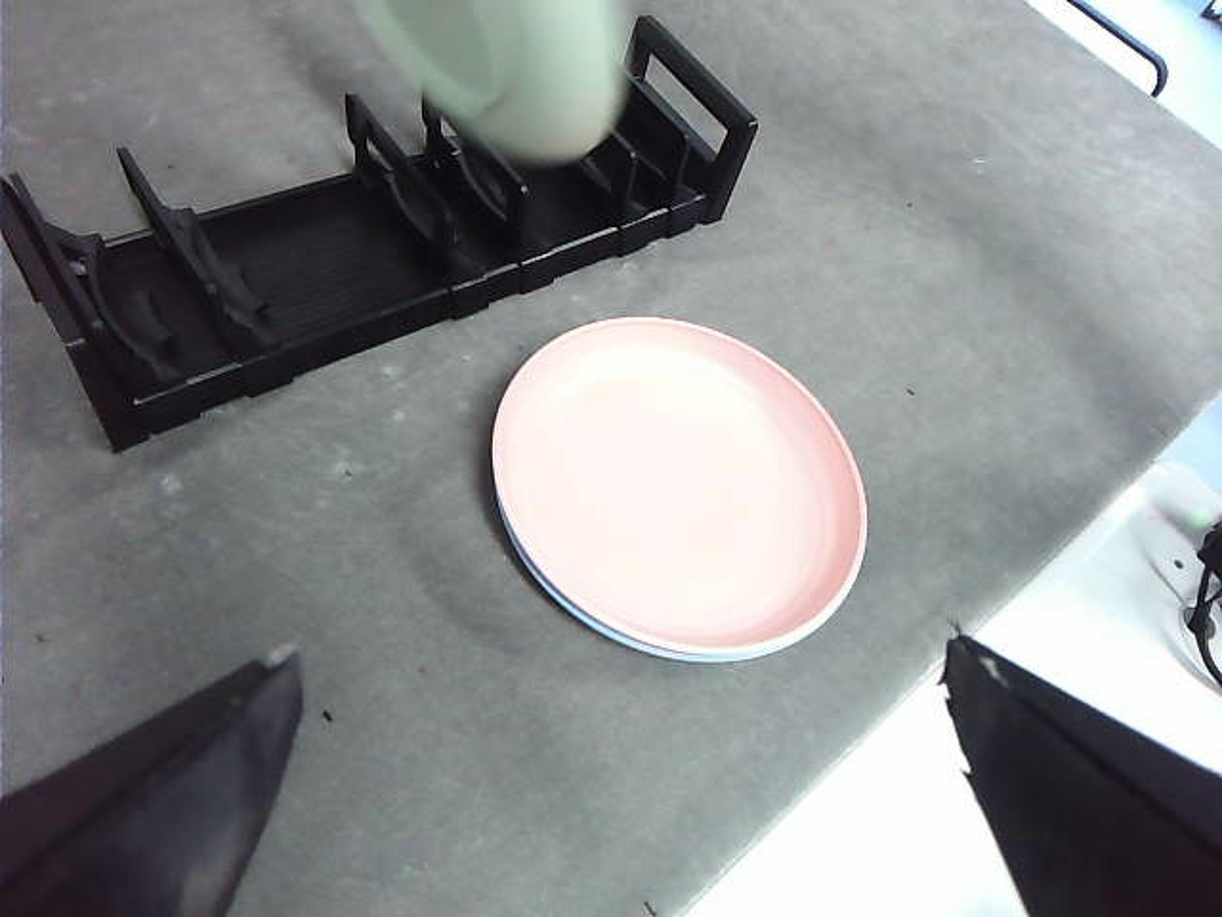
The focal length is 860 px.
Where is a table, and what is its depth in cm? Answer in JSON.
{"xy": [382, 593], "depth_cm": 41.1}
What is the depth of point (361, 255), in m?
0.51
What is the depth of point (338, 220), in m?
0.52
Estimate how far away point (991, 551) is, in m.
0.51
